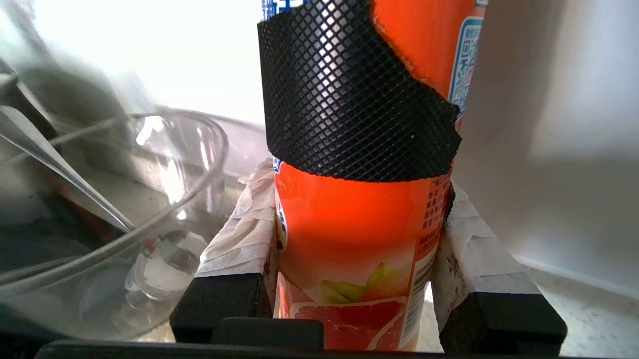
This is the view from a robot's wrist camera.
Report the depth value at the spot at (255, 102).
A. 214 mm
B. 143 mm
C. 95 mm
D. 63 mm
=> A
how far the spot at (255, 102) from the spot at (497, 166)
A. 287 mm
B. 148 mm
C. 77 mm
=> B
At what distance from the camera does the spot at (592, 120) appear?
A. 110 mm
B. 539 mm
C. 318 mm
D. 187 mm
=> A
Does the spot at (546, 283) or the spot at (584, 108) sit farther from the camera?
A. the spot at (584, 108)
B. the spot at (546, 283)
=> B
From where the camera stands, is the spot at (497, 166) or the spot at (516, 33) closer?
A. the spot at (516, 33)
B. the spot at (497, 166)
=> A
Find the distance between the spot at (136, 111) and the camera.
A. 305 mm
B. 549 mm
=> A
